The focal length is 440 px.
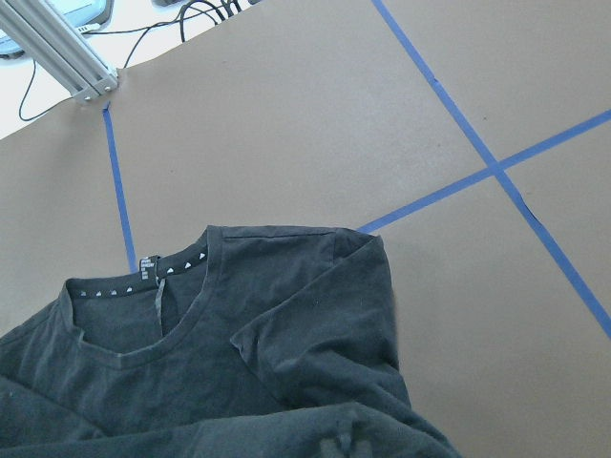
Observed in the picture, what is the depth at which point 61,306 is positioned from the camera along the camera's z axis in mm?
498

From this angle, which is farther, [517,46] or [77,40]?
[77,40]

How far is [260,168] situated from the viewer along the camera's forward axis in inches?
20.20

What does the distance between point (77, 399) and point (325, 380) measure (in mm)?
259

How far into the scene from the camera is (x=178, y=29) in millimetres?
839

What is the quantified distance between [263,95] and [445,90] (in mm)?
220

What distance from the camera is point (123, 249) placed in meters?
0.521

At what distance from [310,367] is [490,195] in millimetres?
234

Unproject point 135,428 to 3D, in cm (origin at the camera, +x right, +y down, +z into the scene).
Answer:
(-16.3, 19.2, 42.0)

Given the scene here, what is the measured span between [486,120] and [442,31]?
13.8 centimetres

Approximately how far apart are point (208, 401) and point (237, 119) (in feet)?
1.084

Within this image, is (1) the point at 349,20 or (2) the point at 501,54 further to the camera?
(1) the point at 349,20

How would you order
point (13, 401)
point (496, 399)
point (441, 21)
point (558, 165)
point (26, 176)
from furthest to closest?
point (26, 176) → point (441, 21) → point (13, 401) → point (558, 165) → point (496, 399)

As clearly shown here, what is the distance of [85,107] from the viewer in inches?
25.40

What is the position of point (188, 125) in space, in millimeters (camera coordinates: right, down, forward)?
(-154, -133, 575)

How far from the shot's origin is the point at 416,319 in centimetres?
39.5

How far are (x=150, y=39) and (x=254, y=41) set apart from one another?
1.155 feet

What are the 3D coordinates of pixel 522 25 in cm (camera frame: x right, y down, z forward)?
(24.1, -22.6, 49.1)

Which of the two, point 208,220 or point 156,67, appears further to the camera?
point 156,67

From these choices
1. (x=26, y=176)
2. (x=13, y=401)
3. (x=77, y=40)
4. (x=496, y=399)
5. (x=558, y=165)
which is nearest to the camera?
(x=496, y=399)

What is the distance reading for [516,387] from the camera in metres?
0.349

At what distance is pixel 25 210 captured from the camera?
1.954ft

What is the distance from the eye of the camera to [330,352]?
0.398m
